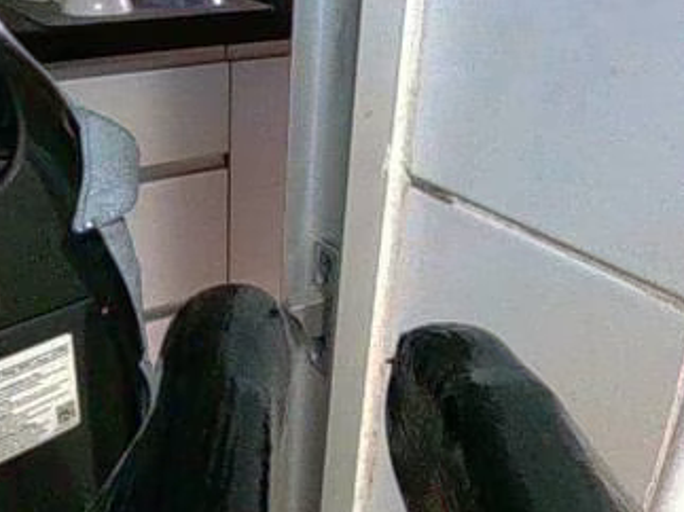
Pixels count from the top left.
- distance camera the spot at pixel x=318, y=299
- About 33.8 cm
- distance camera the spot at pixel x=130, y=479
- About 6.6 cm
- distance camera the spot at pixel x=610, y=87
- About 23.1 cm
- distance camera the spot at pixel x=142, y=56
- About 92.0 cm
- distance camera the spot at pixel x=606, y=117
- About 23.4 cm
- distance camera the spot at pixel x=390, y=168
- About 29.7 cm
